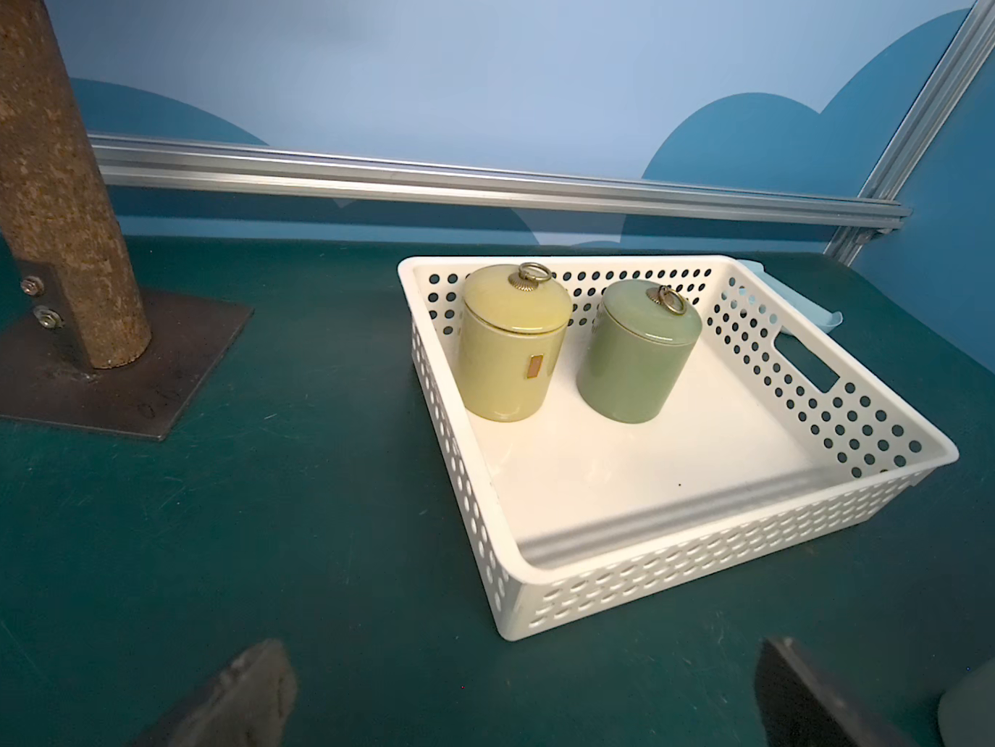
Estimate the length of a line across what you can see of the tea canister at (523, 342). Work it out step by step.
Physical size ~ 7.0 cm
Edges: (460, 335), (561, 347)
Size in the image = sqrt((561 - 460)**2 + (347 - 335)**2) = 102 px
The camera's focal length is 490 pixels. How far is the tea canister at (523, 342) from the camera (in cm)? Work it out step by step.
Depth = focal length * physical size / size in the image = 490 * 7.0 / 102 = 33.6 cm
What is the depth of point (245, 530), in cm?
27.3
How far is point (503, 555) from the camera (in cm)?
20.2
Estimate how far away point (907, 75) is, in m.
0.653
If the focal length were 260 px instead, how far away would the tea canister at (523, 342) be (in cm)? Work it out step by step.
Depth = focal length * physical size / size in the image = 260 * 7.0 / 102 = 17.8 cm
